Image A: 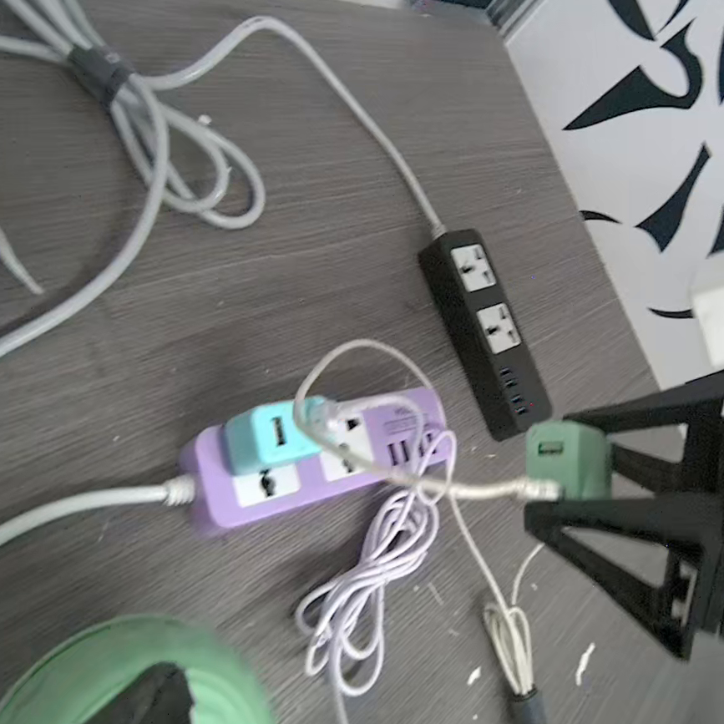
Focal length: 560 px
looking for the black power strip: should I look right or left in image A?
right
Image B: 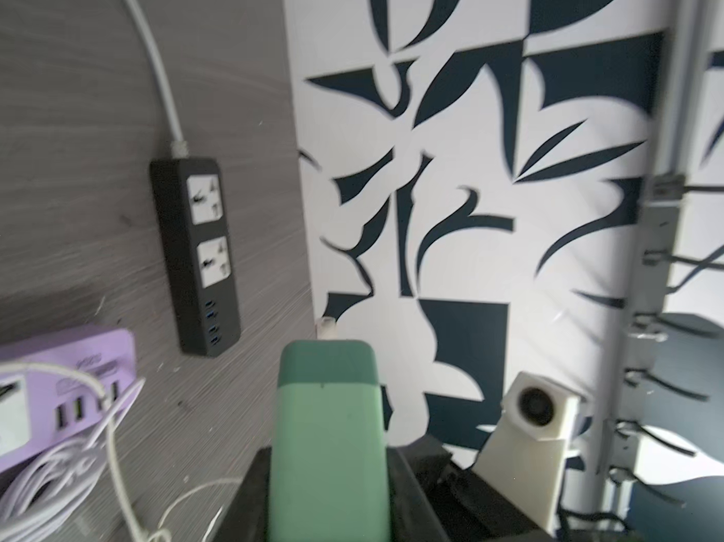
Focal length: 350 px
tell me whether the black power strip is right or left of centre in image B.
left
